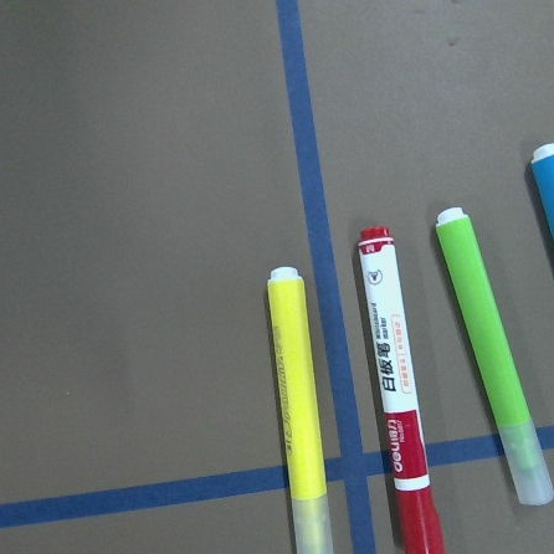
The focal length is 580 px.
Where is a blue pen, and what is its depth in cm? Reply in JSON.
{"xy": [549, 164], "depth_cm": 25.6}
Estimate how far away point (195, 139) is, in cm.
26.2
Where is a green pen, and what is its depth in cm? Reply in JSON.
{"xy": [455, 229], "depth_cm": 25.2}
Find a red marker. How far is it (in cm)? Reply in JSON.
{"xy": [422, 533], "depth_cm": 24.3}
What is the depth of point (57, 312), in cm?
25.4
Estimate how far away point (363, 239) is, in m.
0.252
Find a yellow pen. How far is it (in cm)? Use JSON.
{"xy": [283, 286], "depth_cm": 24.6}
